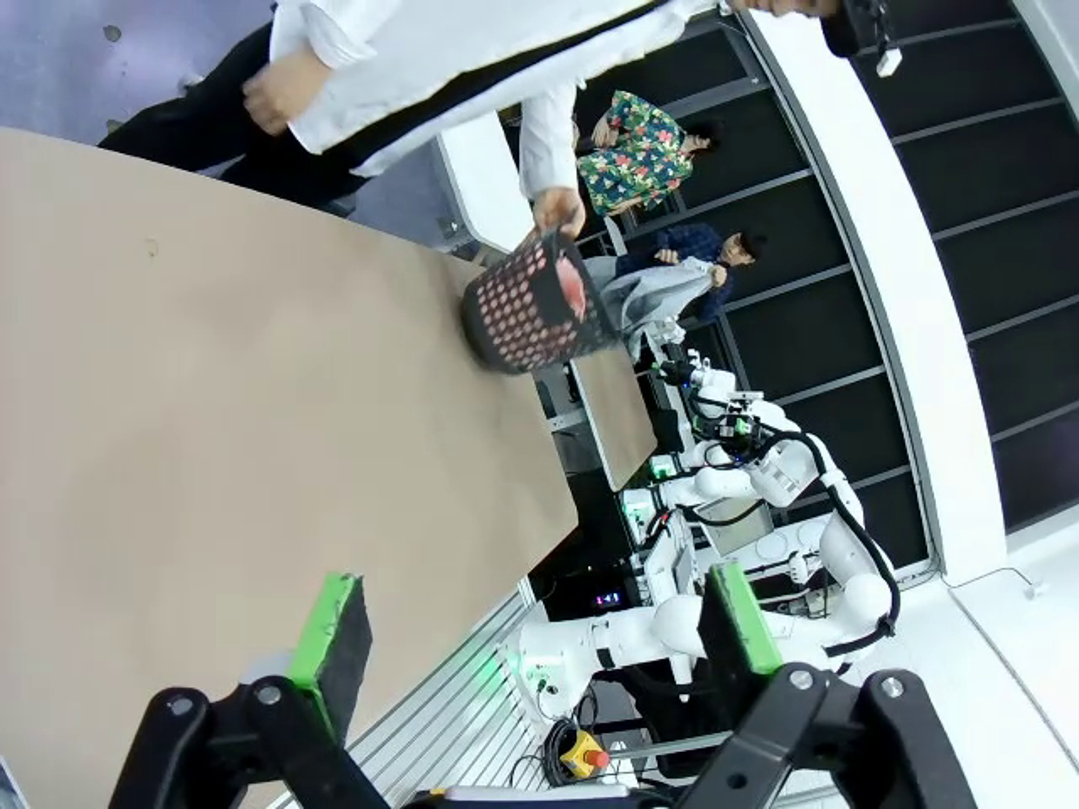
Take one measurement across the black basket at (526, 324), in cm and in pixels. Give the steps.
Physical size ≈ 19.7 cm
Edge pixels: (505, 258), (555, 363)
Size in pixels = √((555 − 505)² + (363 − 258)²) = 116 px
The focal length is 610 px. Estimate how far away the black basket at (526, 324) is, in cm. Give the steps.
Distance from the camera = focal length × physical size / size in pixels = 610 × 19.7 / 116 = 103.6 cm
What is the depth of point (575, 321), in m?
0.988
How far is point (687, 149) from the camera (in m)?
2.971
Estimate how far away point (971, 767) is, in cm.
214.8
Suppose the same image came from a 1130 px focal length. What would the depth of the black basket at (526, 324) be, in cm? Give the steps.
Distance from the camera = focal length × physical size / size in pixels = 1130 × 19.7 / 116 = 191.9 cm
